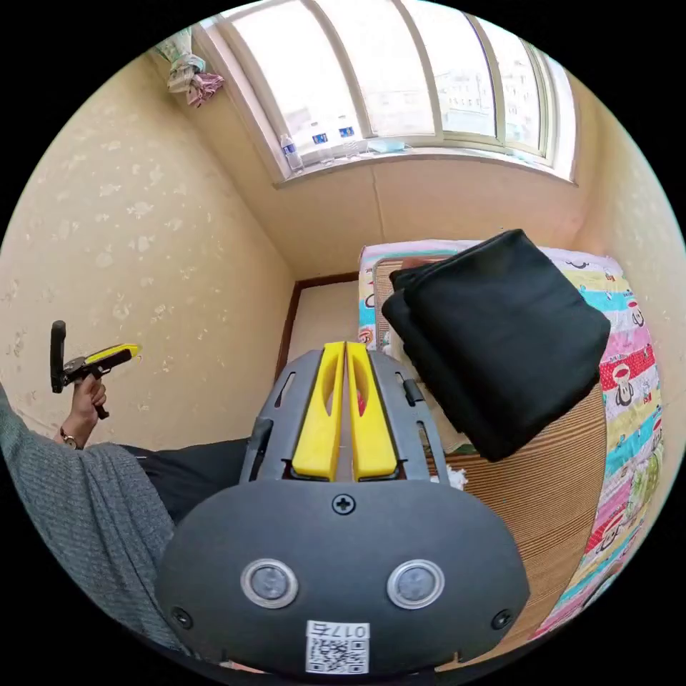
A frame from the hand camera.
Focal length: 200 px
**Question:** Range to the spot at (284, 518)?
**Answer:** Close to 4.1 cm.

